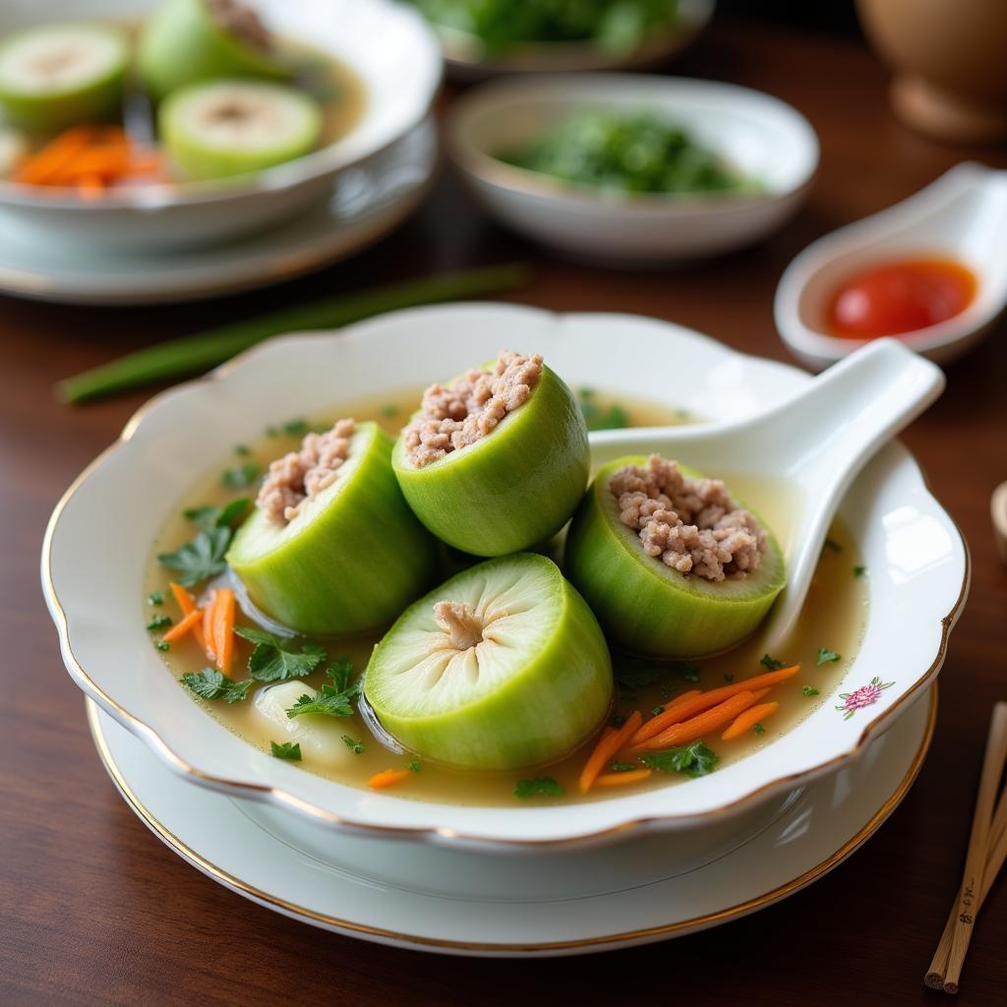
**Question:** I want to know how far the green vegetable garnish at x=274, y=325 is from the camera. Give it in centimeters.
**Answer:** About 58.5 cm.

**Question:** check: width of the sliced bitter melon ring at x=493, y=668 < 9.1 cm? Yes or no?
**Answer:** Yes.

**Question:** how long is the julienned carrot at x=709, y=701 actually, not in the image
Give it in centimeters.
**Answer:** About 4.2 cm.

**Question:** length the green vegetable garnish at x=274, y=325 please
Give it in centimeters.
**Answer:** About 15.6 cm.

**Question:** How far from the camera would you say the sliced bitter melon ring at x=493, y=668 is, in centimeters?
**Answer:** About 39.4 cm.

